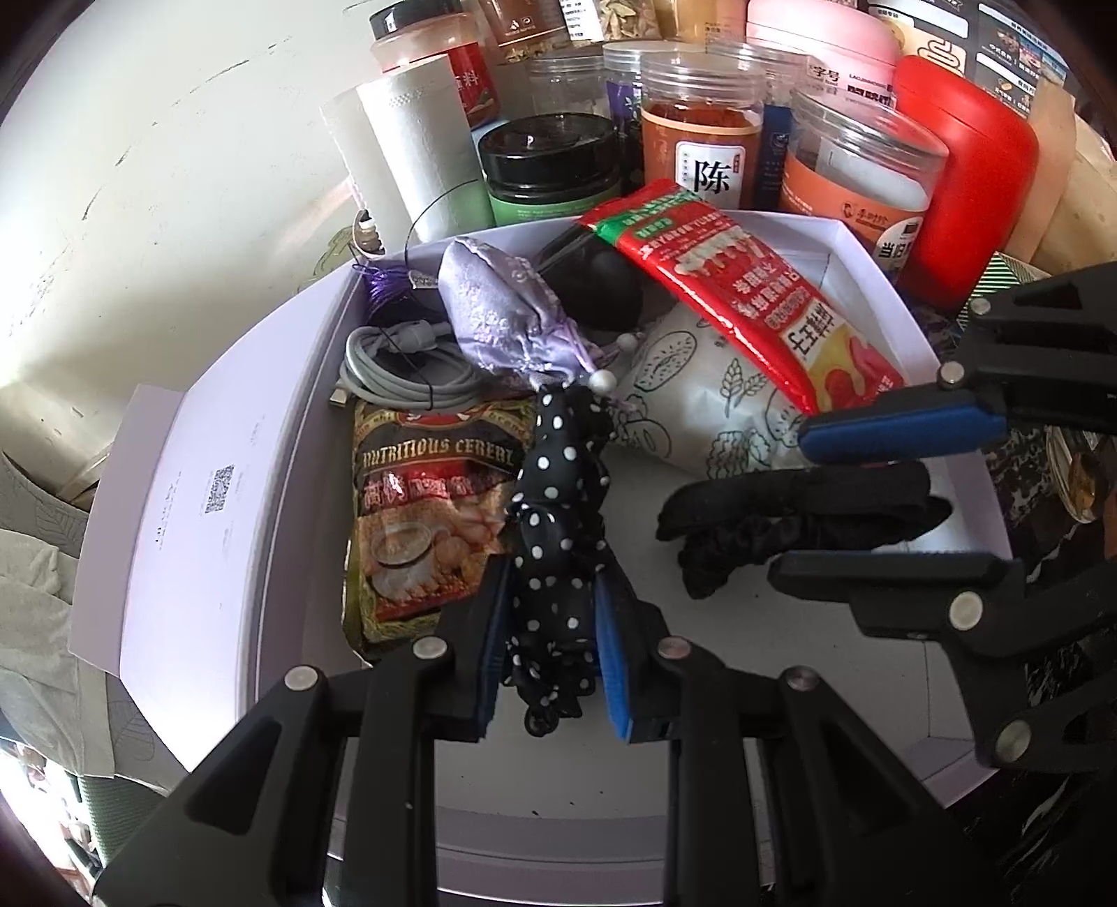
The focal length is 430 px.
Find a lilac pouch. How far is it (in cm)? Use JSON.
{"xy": [503, 307], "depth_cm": 13.1}
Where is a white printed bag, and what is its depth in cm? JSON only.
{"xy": [698, 412], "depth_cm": 12.7}
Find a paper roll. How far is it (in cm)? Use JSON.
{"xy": [412, 146], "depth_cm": 16.6}
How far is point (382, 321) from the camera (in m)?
0.162
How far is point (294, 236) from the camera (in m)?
0.300
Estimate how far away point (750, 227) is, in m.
0.157
